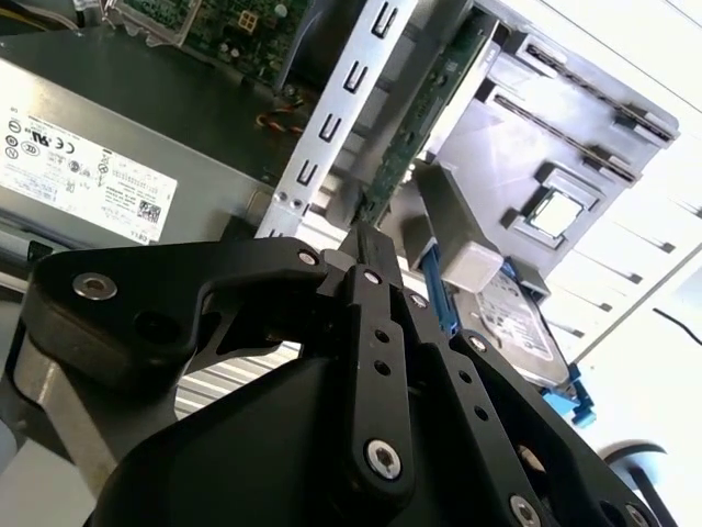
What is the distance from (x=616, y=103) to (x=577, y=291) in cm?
18.5

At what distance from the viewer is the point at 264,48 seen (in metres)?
0.30

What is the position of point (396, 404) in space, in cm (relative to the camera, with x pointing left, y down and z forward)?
(-0.8, 2.4, 7.4)

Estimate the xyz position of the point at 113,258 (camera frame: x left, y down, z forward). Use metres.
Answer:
(0.043, -0.001, 0.079)

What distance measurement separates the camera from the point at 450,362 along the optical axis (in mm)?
95

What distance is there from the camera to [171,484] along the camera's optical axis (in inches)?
2.06

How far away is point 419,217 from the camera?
381mm

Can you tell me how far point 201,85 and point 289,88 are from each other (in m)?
0.07

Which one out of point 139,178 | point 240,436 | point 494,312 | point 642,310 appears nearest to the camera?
point 240,436

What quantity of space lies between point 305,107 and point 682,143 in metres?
0.31

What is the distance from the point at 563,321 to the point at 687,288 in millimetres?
1343

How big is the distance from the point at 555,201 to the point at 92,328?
0.37m

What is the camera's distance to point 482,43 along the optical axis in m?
0.24

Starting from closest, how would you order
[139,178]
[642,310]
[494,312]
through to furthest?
[139,178] → [494,312] → [642,310]

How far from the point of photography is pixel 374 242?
15.2cm

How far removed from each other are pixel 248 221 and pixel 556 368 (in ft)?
0.77

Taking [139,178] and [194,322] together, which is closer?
[194,322]

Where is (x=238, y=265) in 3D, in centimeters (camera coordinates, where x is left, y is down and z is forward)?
(2.5, 0.1, 9.9)

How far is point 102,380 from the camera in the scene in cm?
6.6

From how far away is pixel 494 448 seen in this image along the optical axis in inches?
2.89

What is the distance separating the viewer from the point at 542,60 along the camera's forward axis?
0.30m

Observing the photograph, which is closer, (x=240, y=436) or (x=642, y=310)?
(x=240, y=436)
